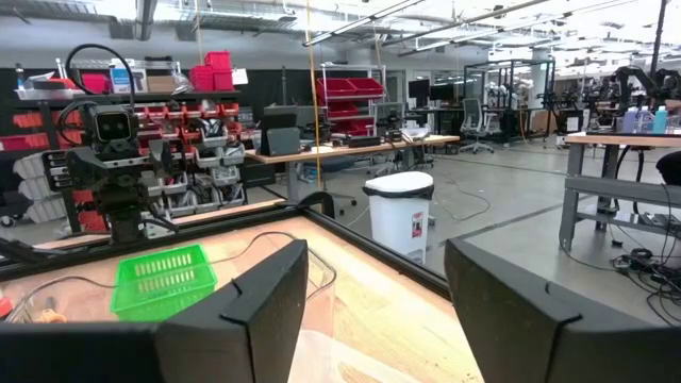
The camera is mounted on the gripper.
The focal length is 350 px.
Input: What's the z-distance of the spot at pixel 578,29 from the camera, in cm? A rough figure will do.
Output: I'd estimate 494 cm.
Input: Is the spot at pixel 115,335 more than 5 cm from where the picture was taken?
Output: Nope
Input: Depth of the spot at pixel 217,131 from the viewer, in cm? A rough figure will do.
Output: Around 219 cm.
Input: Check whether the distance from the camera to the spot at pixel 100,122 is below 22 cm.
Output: Nope
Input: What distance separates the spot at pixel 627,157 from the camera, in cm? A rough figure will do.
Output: About 262 cm from the camera.
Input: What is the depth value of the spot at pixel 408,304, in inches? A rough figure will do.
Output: Approximately 17 in.
